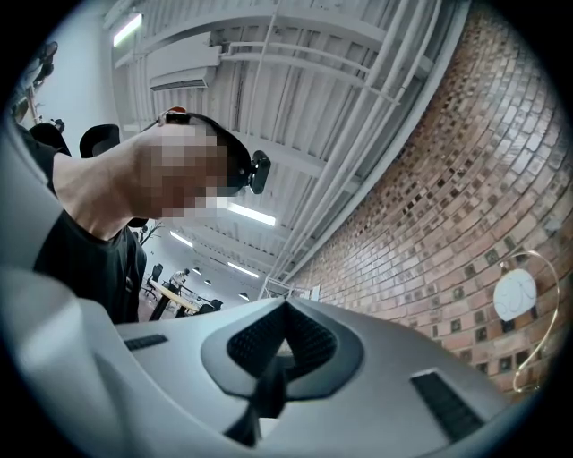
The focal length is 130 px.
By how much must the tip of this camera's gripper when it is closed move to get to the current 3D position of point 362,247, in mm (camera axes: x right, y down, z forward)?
(700, 131, 1013)

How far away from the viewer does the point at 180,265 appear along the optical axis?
4764 mm

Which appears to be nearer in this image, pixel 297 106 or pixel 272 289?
pixel 297 106

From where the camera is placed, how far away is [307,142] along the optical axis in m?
1.714

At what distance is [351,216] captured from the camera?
1581 millimetres

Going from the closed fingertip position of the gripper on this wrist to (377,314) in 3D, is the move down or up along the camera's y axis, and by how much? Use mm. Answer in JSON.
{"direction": "down", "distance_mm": 476}

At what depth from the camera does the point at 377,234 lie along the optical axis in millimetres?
967

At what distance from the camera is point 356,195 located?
5.321 feet

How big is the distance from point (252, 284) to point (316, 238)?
3508mm

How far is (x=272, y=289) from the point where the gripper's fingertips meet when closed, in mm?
3650

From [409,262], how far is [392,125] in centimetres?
170.8

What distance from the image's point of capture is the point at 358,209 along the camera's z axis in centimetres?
145.1

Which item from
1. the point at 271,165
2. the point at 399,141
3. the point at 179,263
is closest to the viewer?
the point at 399,141

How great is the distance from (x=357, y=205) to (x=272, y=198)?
1.617 meters

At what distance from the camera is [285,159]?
1.747 meters

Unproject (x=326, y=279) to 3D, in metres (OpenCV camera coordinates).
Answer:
(0.500, 0.646, 1.556)

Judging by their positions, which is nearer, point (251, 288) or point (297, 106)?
point (297, 106)

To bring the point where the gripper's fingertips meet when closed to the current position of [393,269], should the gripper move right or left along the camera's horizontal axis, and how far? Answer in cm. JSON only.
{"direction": "right", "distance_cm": 66.9}

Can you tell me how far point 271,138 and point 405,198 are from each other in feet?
6.061

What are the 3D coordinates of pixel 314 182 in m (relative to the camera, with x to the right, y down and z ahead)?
(0.476, -0.724, 2.120)

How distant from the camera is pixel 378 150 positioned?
4.809 ft

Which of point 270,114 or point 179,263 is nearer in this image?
point 270,114

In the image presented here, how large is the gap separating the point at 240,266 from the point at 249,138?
407.9cm

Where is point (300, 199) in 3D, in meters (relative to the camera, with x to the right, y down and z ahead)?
(0.274, -0.506, 2.469)

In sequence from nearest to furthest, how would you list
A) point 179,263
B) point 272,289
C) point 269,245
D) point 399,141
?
point 399,141, point 272,289, point 269,245, point 179,263

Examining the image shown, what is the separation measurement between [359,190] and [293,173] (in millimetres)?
1072

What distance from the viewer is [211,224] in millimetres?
3977
